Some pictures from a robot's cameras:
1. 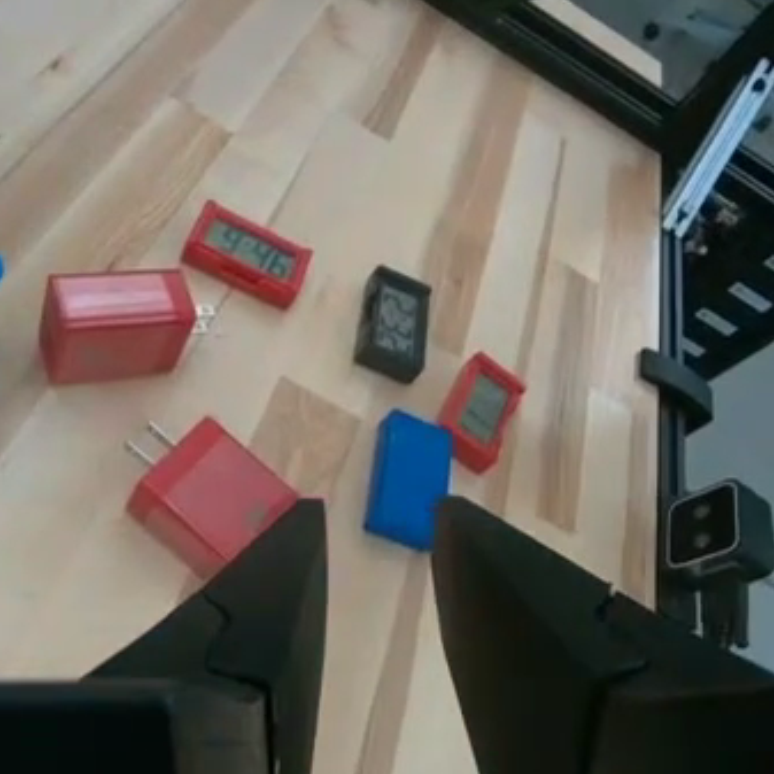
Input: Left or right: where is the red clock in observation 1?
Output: left
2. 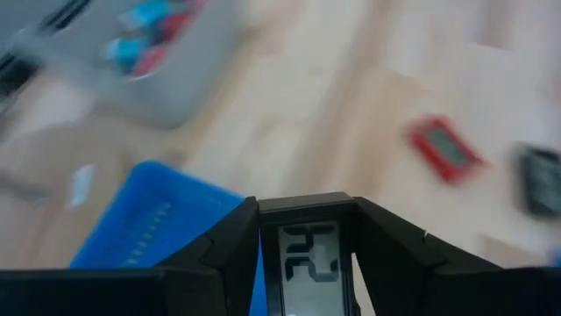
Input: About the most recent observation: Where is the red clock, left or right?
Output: right
